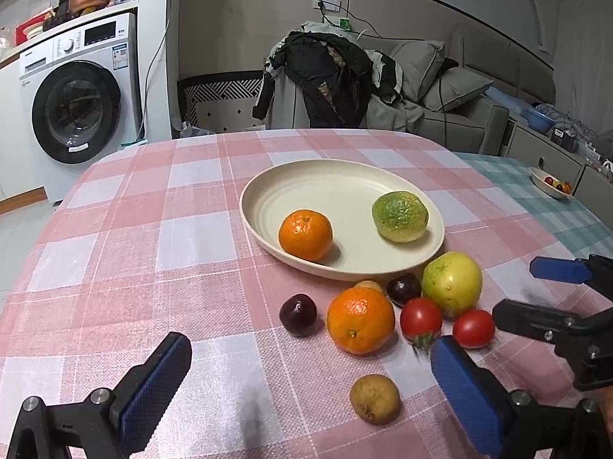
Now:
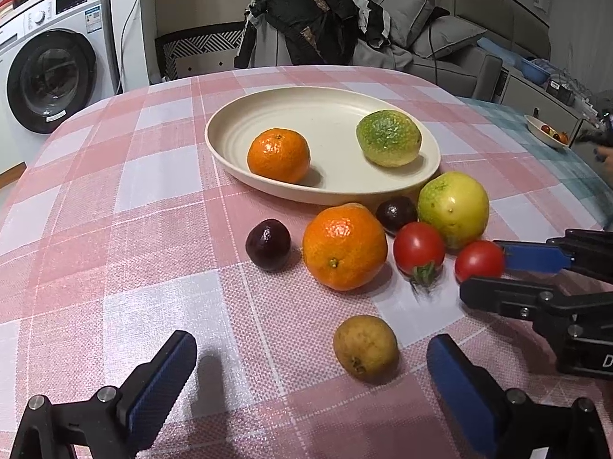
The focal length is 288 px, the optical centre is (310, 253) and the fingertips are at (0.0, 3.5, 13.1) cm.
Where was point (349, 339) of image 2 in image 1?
[362, 393]
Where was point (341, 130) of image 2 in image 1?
[358, 204]
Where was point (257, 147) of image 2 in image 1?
[288, 227]
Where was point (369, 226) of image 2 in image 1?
[381, 306]
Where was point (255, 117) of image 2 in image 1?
[282, 188]
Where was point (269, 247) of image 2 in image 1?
[299, 317]
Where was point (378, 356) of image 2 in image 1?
[384, 406]
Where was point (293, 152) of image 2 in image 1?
[319, 234]
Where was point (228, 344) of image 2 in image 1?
[264, 393]
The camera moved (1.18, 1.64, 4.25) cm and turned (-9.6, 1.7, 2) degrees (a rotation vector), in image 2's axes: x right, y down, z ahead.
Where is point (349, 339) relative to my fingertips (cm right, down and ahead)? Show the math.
Same point in image 1: (362, 393)
Lens distortion: too large to triangulate
Depth by eye ≈ 13.2 cm
Right of the camera ≈ 1.9 cm
Down from the camera ≈ 4.1 cm
From the fingertips = (right, down, depth) − fingertips = (1.9, 4.1, 13.2) − (0.0, 3.5, 13.1) = (1.9, 0.6, 0.1) cm
Between the fingers? yes
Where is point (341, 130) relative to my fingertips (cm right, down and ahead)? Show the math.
Same point in image 1: (358, 204)
Lens distortion: too large to triangulate
Depth by eye ≈ 30.2 cm
Right of the camera ≈ 3.5 cm
Down from the camera ≈ -13.9 cm
From the fingertips = (right, down, depth) − fingertips = (3.5, -13.9, 30.2) − (0.0, 3.5, 13.1) = (3.5, -17.4, 17.1) cm
Between the fingers? no
